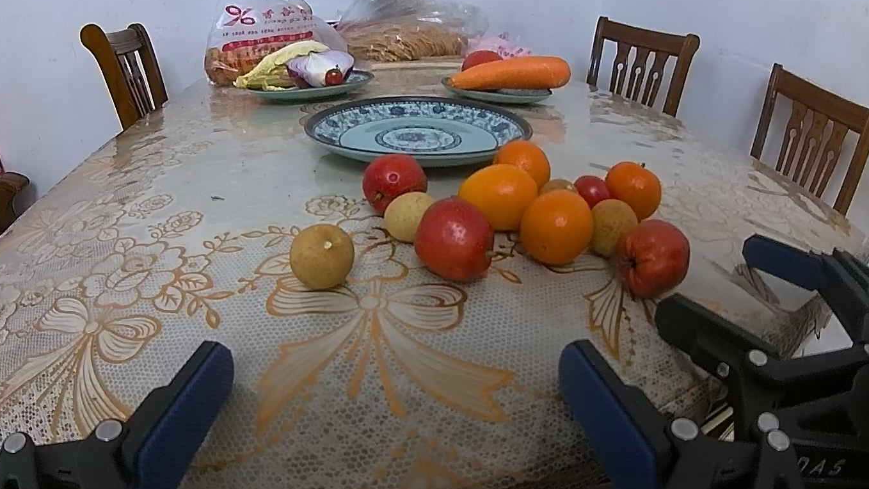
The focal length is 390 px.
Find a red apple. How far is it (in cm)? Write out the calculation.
Position in the image: (391, 176)
Edge pixels: (364, 194), (418, 165)
Span in the image = √((418 − 364)² + (194 − 165)²) = 61 px
Physical span ≈ 3.1 cm
Depth = focal length × physical span / span in the image = 390 × 3.1 / 61 = 19.8 cm
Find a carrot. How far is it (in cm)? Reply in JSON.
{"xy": [523, 72], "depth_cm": 43.4}
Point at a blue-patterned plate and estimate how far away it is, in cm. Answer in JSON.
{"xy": [434, 130], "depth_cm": 31.8}
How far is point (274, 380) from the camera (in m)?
0.112
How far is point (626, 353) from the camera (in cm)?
11.6
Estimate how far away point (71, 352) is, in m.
0.111
